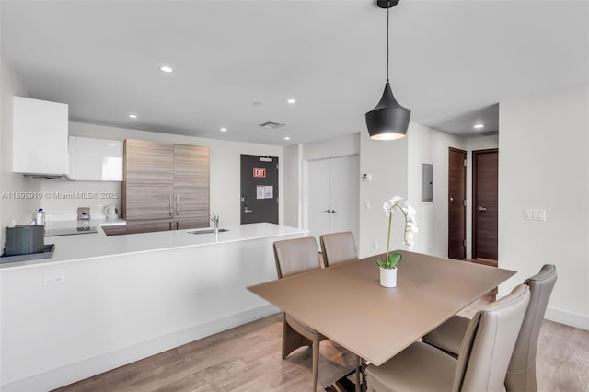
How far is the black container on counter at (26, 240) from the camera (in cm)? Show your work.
Endpoints: (4, 240), (44, 240)
Real size ≈ 27.7 cm
Apparent size = 44 − 4 = 40 px
Focal length ≈ 270 px
Depth = focal length × real size ÷ apparent size = 270 × 27.7 ÷ 40 = 187.0 cm
